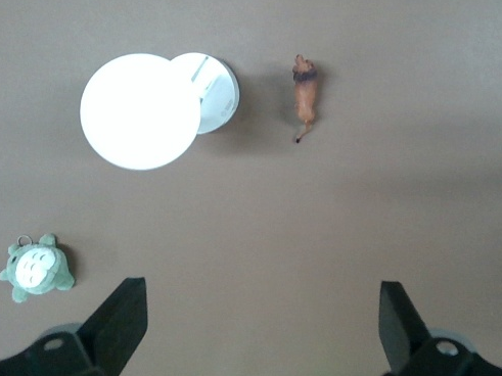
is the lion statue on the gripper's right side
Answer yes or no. Yes.
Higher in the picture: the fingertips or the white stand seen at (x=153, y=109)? In the picture, the white stand seen at (x=153, y=109) appears higher than the fingertips.
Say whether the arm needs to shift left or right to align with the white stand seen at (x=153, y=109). Left, that's it.
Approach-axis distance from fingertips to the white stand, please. Roughly 24.1 cm.
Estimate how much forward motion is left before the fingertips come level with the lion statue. Estimated 39.5 cm.
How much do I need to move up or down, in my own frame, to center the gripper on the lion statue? Jog 11.2 cm up.
